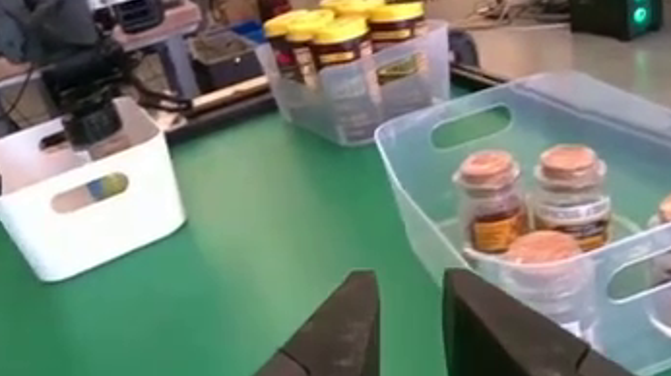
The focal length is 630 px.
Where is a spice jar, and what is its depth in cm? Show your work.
Pixel: (569, 200)
Opposite edges: (530, 198), (609, 198)
Size in pixels = 609 - 530 = 79 px
Physical size: about 4.3 cm
Depth = focal length * physical size / size in pixels = 630 * 4.3 / 79 = 34.3 cm
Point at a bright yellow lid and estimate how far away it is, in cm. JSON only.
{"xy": [311, 20], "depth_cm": 62.9}
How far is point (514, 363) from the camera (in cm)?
7.2
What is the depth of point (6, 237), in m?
0.630
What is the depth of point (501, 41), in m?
3.604
